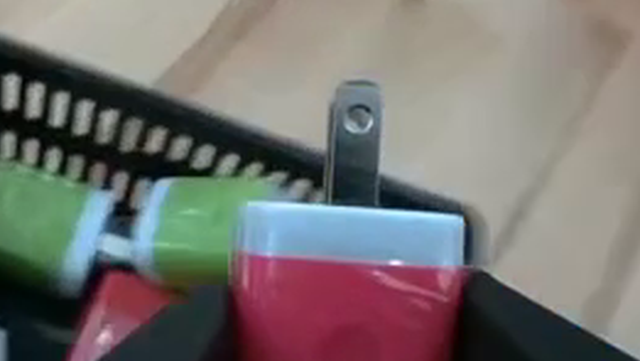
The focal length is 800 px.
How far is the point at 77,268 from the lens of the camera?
203mm

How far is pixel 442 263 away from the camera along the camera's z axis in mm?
97

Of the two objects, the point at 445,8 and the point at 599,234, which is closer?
the point at 599,234

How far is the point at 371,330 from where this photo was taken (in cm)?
9.5

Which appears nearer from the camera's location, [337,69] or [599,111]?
[337,69]

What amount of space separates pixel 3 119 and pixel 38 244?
3.6 centimetres

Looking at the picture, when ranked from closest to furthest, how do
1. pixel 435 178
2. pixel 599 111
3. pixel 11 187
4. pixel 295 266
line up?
pixel 295 266
pixel 11 187
pixel 435 178
pixel 599 111

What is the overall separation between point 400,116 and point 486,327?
0.211m

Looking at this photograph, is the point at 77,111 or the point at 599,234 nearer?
the point at 77,111

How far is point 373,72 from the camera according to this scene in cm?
30.4

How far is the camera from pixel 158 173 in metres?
0.218

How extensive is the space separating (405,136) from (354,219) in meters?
0.201

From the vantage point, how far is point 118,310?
0.649ft

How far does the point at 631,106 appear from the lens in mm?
336

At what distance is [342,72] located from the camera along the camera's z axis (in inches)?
11.79

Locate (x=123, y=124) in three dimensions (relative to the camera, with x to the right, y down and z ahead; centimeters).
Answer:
(-5.3, -1.5, 21.0)

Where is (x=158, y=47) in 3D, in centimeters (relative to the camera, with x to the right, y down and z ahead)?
(-5.8, -4.7, 27.9)

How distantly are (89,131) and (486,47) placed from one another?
7.04 inches

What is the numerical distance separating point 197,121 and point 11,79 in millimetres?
52

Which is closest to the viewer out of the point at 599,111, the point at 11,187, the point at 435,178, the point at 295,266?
the point at 295,266

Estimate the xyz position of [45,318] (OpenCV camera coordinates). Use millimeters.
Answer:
(-78, 39, 222)

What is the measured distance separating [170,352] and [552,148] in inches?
10.15

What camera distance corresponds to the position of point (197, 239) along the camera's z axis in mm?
200
